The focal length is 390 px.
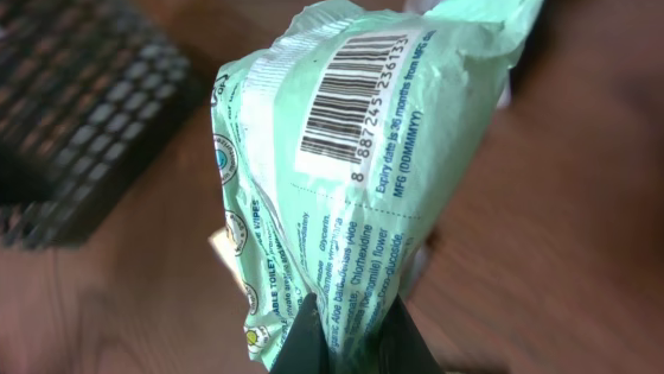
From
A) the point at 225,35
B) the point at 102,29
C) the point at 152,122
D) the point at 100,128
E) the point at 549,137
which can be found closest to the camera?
the point at 549,137

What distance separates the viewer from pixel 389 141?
66 millimetres

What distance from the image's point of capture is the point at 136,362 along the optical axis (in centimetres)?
40.2

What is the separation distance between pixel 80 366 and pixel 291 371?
1.677 feet

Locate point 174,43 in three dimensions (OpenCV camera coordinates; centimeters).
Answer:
(-29.5, -27.0, 72.5)

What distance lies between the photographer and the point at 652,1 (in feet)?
0.936

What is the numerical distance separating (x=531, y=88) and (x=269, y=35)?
0.383 m

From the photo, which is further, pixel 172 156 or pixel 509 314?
pixel 172 156

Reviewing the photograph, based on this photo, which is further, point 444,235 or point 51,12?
point 51,12

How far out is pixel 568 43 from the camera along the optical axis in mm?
306

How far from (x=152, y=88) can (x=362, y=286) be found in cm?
52.4

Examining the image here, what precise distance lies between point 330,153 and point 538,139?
266mm

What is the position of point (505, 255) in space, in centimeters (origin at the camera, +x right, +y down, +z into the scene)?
(12.0, 4.7, 26.1)

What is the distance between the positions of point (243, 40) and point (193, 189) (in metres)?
0.253

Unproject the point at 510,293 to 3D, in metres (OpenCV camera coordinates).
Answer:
(0.118, 0.070, 0.250)

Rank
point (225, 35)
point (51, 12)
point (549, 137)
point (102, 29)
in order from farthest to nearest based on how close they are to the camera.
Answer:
point (225, 35), point (102, 29), point (51, 12), point (549, 137)

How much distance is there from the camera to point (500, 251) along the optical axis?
0.866 feet

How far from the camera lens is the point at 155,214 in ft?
1.656

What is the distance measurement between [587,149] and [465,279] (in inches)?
4.94

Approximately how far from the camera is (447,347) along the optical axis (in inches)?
10.06

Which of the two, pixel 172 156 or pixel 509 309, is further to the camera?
pixel 172 156

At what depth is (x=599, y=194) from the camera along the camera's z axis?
0.248m

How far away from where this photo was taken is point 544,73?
0.306 metres
